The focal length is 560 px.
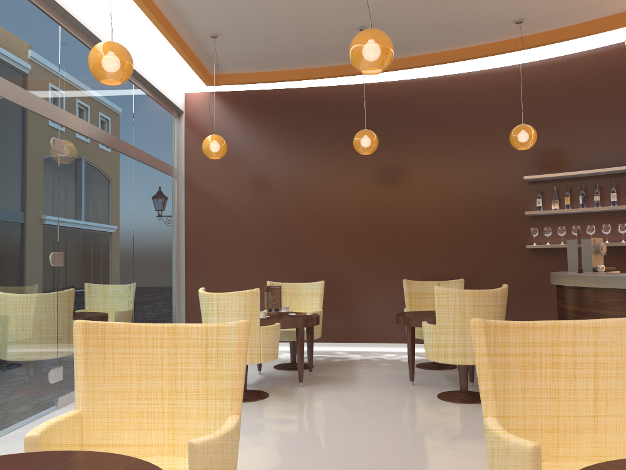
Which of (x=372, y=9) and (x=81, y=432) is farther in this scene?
(x=372, y=9)

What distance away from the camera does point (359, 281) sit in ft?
25.8

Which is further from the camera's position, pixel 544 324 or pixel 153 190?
pixel 153 190

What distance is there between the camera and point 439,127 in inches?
302

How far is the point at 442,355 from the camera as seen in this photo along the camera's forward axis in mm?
4786

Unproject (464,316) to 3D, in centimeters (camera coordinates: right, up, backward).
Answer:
(128, -69, -467)

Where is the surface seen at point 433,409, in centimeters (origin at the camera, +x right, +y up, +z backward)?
(100, -145, -461)

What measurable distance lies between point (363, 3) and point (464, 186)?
284 cm

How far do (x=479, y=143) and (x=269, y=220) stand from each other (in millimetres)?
3109

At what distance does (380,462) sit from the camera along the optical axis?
342 cm

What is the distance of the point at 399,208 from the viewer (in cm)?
778

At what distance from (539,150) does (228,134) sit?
4.32m

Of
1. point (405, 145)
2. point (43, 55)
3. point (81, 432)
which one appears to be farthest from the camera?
point (405, 145)

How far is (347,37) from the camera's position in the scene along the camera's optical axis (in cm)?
685

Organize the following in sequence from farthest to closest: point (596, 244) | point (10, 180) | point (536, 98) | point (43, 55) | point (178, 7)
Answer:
1. point (536, 98)
2. point (178, 7)
3. point (596, 244)
4. point (43, 55)
5. point (10, 180)

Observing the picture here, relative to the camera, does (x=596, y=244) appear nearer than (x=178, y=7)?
Yes

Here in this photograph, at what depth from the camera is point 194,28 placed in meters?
6.52

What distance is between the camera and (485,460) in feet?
11.2

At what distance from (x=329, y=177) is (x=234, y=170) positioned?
1412mm

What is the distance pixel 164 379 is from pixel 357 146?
4.57 metres

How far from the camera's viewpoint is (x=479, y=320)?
2024 mm

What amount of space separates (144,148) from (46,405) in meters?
3.37

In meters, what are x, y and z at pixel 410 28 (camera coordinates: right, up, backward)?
(1.16, 2.46, -6.60)
